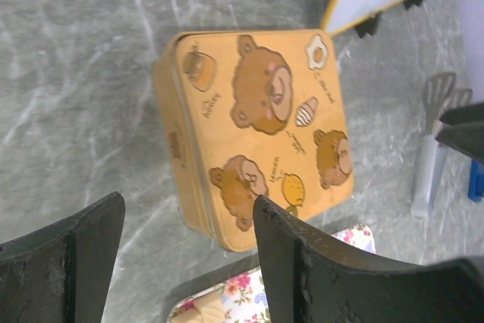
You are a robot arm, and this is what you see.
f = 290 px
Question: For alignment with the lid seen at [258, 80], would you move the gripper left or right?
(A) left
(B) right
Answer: B

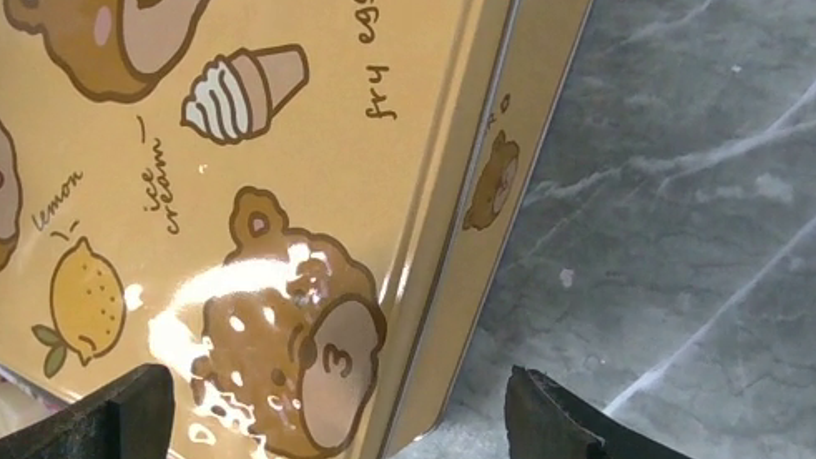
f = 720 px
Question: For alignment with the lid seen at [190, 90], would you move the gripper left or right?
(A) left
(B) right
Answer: A

